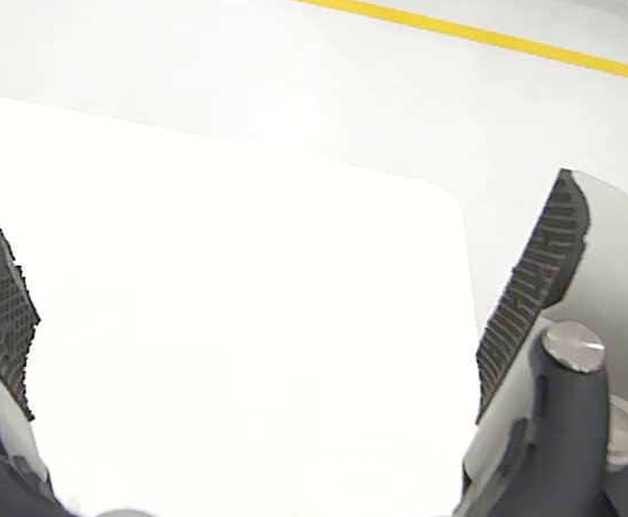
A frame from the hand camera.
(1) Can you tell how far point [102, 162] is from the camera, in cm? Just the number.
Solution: 40.7
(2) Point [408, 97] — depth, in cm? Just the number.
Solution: 163.5
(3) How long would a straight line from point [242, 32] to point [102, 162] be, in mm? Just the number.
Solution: 1427
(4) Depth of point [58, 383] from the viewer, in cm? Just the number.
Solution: 30.9
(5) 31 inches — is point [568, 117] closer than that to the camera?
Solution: No.
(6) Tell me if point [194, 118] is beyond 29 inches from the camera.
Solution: Yes.
